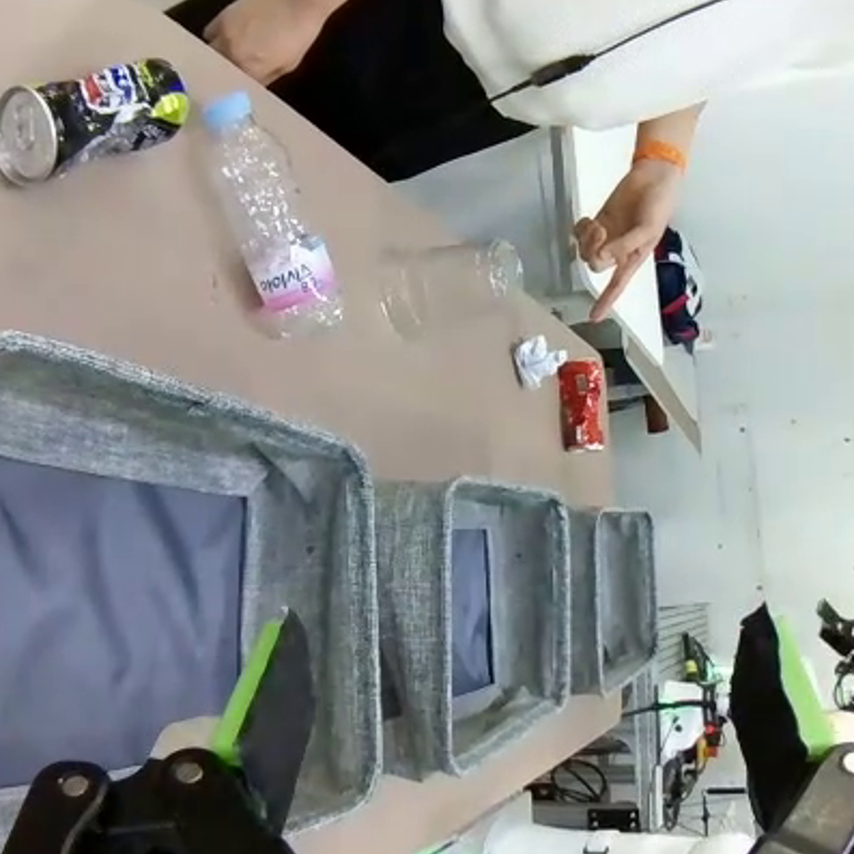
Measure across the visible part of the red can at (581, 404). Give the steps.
True size: about 12.4 cm
Edge pixels: (580, 360), (583, 450)
Apparent size = sqrt((583 - 580)^2 + (450 - 360)^2) = 90 px
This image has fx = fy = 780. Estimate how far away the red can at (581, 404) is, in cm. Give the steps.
Distance from the camera = focal length * true size / apparent size = 780 * 12.4 / 90 = 107.5 cm
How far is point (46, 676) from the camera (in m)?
0.323
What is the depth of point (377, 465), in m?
0.631
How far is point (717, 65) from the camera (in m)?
0.678
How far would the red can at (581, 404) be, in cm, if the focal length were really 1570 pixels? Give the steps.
Distance from the camera = focal length * true size / apparent size = 1570 * 12.4 / 90 = 216.3 cm
